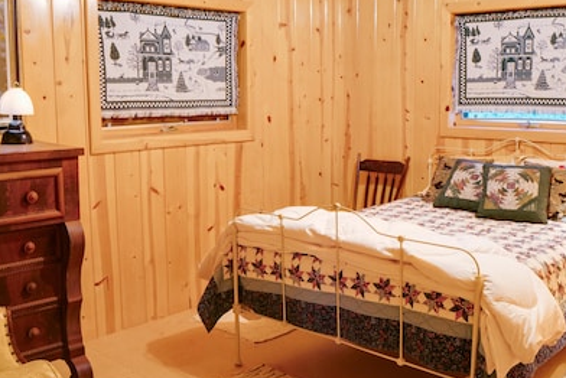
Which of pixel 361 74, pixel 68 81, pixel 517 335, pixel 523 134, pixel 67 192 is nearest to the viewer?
pixel 517 335

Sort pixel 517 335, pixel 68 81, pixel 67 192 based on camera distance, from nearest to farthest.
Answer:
1. pixel 517 335
2. pixel 67 192
3. pixel 68 81

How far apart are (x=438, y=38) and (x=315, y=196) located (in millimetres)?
1463

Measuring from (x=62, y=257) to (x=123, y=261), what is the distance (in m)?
0.90

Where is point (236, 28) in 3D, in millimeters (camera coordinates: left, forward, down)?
(309, 4390, -1066)

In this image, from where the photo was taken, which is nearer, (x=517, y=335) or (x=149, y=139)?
(x=517, y=335)

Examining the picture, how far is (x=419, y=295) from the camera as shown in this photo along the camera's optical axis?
258cm

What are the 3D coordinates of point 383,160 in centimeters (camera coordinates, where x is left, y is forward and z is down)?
(-75, 494, -21)

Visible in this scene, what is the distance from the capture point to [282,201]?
4808 mm

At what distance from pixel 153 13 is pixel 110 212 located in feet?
3.95

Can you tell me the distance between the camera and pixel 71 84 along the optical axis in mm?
3593

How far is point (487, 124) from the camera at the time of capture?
4412mm

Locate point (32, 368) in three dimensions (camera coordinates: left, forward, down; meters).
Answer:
(0.78, 2.13, 0.56)

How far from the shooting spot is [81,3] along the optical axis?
3595mm

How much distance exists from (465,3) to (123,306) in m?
2.92

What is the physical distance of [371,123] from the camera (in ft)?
16.4

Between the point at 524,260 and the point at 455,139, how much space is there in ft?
5.94

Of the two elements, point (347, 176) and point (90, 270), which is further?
point (347, 176)

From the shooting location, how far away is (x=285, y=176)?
479 cm

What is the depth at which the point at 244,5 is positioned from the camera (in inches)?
171

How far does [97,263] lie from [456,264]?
214cm

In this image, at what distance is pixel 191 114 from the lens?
428 centimetres

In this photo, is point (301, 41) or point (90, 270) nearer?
point (90, 270)
